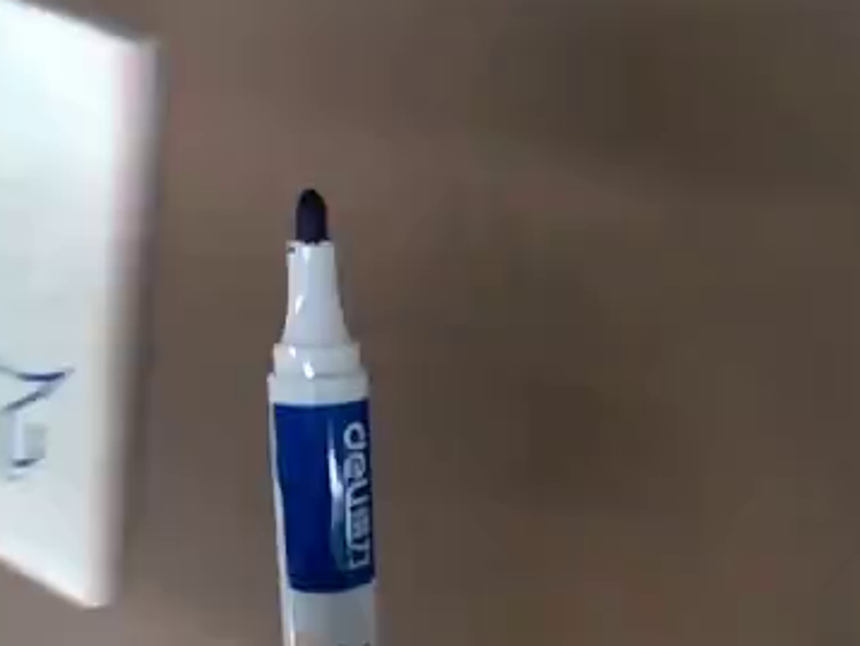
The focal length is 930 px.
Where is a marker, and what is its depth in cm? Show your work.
Location: (320, 387)
Edge pixels: (283, 585), (374, 581)
Span in the image = sqrt((374 - 283)**2 + (585 - 581)**2) = 91 px
Physical span ~ 1.3 cm
Distance from the camera = focal length * physical span / span in the image = 930 * 1.3 / 91 = 13.3 cm
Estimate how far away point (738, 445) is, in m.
0.211
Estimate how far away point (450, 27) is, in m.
0.207
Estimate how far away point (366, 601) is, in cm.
13.3
